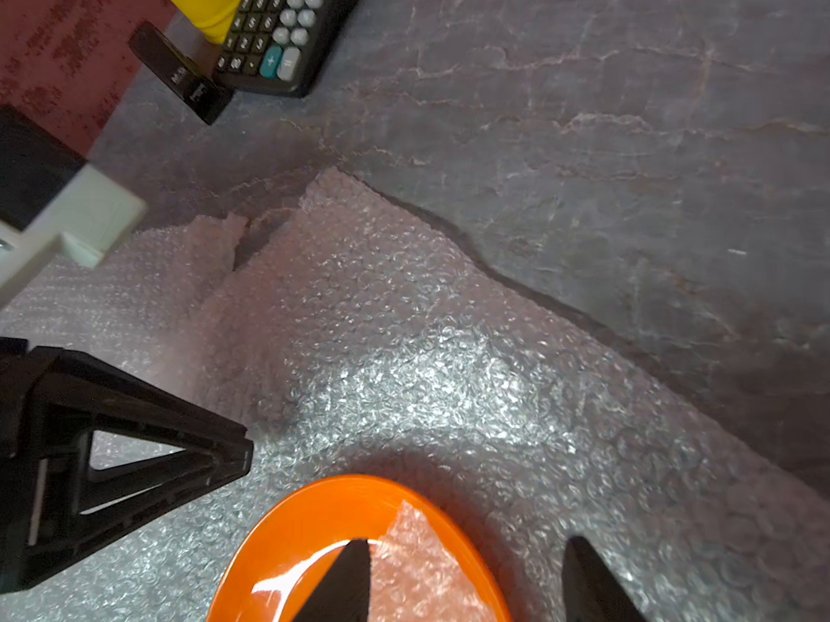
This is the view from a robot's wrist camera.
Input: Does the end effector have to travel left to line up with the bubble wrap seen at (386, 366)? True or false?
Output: True.
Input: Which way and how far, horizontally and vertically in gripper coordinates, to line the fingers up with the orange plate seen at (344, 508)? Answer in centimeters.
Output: 5.2 centimeters left; 6.2 centimeters down.
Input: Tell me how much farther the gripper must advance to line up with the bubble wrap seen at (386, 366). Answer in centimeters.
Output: Approx. 12.2 centimeters.
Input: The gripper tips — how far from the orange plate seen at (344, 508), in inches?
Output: Approx. 4.2 inches.
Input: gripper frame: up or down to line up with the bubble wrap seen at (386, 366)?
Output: Down.
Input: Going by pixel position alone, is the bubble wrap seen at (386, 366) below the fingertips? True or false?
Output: False.
